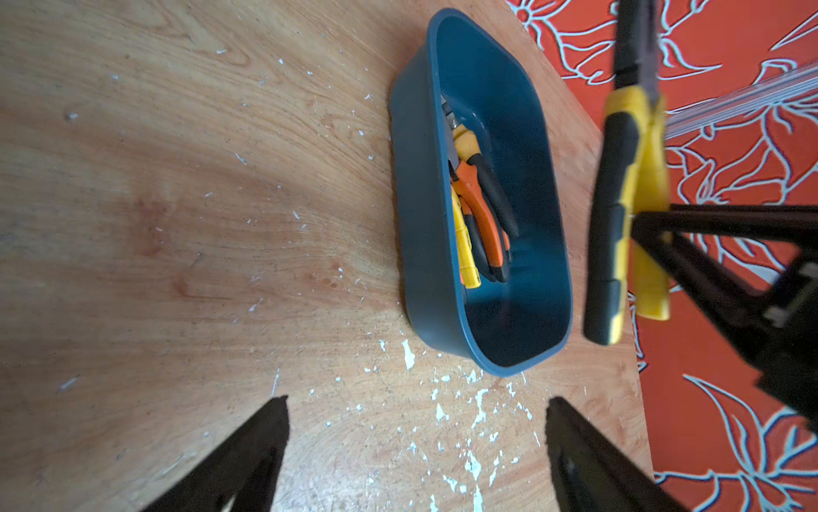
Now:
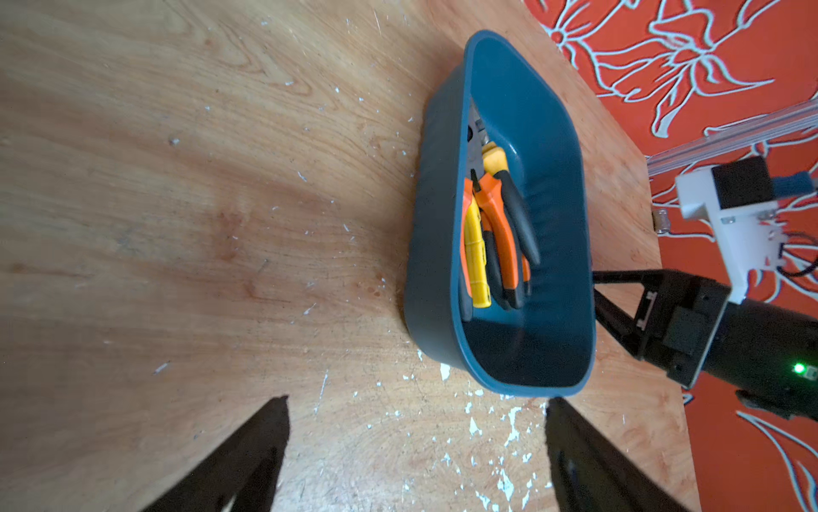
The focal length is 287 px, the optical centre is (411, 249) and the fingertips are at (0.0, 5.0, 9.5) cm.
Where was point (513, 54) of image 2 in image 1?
[480, 33]
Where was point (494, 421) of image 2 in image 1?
[461, 405]
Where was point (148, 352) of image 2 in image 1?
[48, 367]
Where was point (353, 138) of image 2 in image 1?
[302, 115]
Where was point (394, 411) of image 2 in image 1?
[356, 406]
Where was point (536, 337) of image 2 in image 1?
[520, 310]
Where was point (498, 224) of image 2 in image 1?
[477, 208]
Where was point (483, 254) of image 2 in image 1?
[467, 239]
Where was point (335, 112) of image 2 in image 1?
[280, 86]
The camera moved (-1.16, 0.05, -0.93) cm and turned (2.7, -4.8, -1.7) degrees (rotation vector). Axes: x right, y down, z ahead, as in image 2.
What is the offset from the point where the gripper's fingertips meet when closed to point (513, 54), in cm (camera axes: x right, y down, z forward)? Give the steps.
In image 1: (480, 33)
Lens distortion: small
Without the rotation = (480, 33) rotated by (-2.7, 4.8, 1.7) degrees = (509, 51)
Shift in x = 509 - 513 = -4 px, too small to triangulate
Estimated depth ~ 23.5 cm
Right of the camera ~ 8.4 cm
Down from the camera ~ -15.0 cm
Offset = (right, down, depth) - fingertips = (8.4, -15.0, 23.5) - (0.0, 5.0, 9.5) = (8.4, -20.0, 14.0) cm
Between the fingers? no
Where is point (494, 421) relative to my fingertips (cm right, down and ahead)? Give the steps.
In image 1: (461, 405)
Lens distortion: small
Without the rotation = (461, 405) rotated by (-2.7, 4.8, 1.7) degrees = (483, 428)
Shift in x = 483 - 494 = -11 px
Pixels from centre = 483 - 411 = 72 px
Depth = (focal length * move right - pixels from centre * move ahead) / shift = (287 * (-1.16) - 72 * (-0.93)) / (-11) = (-332.92 - (-66.96)) / (-11) = -265.96 / (-11) = 24.2 cm
Right of the camera ~ 7.0 cm
Down from the camera ~ 13.6 cm
Offset = (right, down, depth) - fingertips = (7.0, 13.6, 24.2) - (0.0, 5.0, 9.5) = (7.0, 8.6, 14.7) cm
Between the fingers? no
